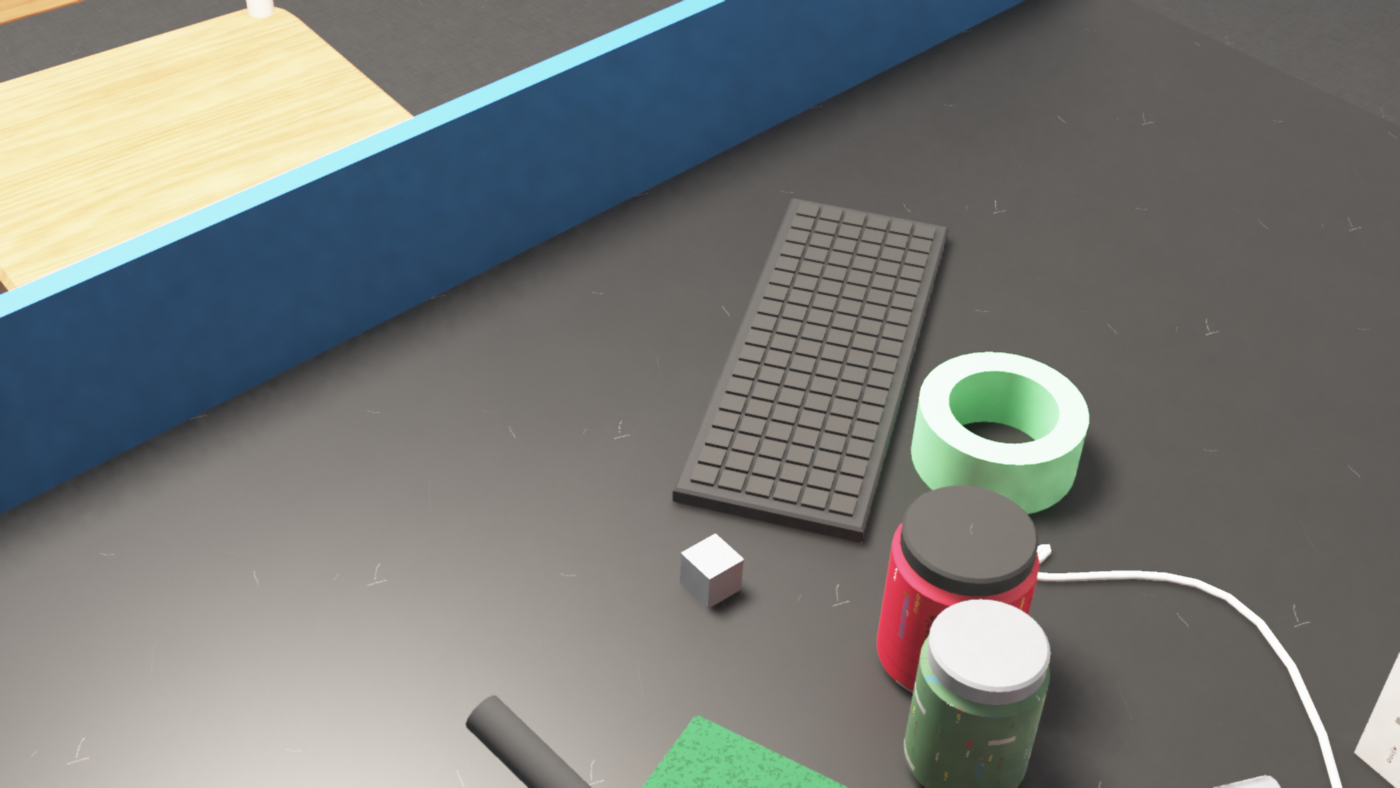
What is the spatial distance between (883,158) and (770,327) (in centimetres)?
27.8

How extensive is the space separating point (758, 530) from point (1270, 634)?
0.333 m

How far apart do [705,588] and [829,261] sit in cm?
36.0

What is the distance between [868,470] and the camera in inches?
48.04

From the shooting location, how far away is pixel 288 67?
6.140ft

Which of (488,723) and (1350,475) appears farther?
(1350,475)

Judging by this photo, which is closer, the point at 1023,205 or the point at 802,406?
the point at 802,406

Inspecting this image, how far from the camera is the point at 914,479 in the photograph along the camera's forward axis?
1.236 meters

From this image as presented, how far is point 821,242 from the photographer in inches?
55.54

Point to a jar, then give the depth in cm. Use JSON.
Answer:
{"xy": [977, 697], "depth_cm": 97.0}

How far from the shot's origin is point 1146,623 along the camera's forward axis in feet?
3.754

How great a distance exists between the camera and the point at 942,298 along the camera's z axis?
1391mm

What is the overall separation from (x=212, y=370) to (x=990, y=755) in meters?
0.597

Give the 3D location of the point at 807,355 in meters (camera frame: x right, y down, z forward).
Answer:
(0.078, -0.028, 1.307)

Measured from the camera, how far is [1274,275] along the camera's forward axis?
1.432 metres

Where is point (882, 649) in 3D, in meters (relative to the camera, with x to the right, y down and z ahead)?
(0.112, 0.156, 1.097)

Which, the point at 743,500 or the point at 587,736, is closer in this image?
the point at 587,736

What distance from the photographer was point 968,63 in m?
1.661
